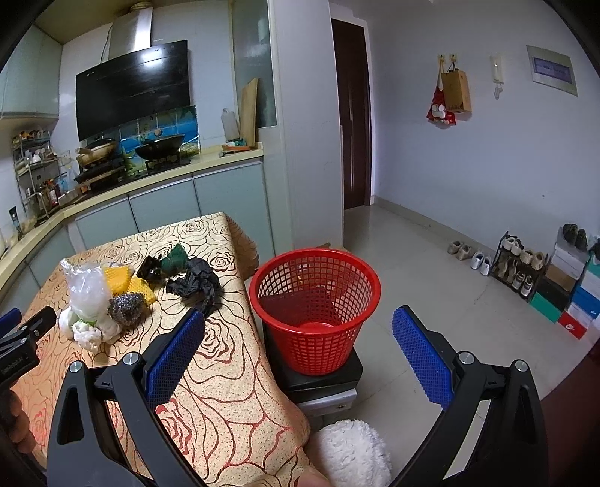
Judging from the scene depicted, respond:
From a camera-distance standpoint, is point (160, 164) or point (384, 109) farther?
point (384, 109)

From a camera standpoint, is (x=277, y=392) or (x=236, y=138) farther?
(x=236, y=138)

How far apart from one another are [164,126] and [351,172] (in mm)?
1772

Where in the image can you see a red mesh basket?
(315,303)

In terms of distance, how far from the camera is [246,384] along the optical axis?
0.690 feet

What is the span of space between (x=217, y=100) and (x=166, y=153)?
0.585 m

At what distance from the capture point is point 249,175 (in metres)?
1.179

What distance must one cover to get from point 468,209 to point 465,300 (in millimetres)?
812

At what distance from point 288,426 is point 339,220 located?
1151 millimetres

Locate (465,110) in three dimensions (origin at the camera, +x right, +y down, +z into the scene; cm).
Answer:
(119.2, -96.4, 109.9)

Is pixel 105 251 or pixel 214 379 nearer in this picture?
pixel 214 379

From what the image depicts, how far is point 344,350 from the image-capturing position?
1.150 feet

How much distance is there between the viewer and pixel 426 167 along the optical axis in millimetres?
1725

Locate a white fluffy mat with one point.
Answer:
(349, 453)

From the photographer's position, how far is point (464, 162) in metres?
1.370

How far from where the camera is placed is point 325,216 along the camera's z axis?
3.914 ft

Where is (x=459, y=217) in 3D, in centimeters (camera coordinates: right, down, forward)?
(135.1, -24.3, 157.3)

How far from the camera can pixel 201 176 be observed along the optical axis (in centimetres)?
106.1

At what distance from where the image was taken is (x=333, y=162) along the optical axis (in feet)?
3.525
